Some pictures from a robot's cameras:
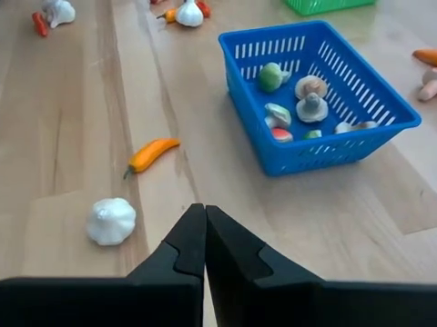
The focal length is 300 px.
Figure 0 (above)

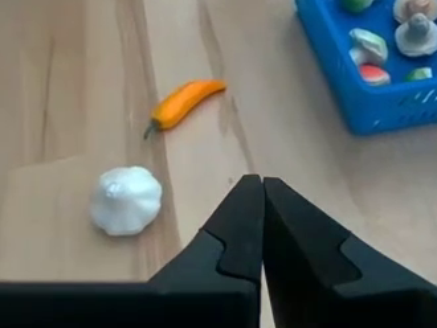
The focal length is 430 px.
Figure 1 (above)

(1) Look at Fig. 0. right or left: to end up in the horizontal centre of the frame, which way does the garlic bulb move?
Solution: Right
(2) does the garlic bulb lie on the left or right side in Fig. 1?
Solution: Left
